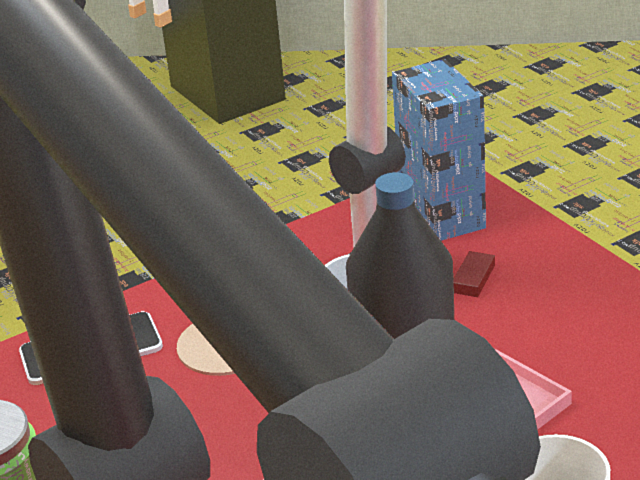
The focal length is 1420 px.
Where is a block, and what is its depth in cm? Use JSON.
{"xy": [473, 273], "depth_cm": 151.9}
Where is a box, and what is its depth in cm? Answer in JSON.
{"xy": [442, 145], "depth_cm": 153.4}
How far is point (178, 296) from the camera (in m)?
0.767
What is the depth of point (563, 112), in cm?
370.8
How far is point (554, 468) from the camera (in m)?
1.222
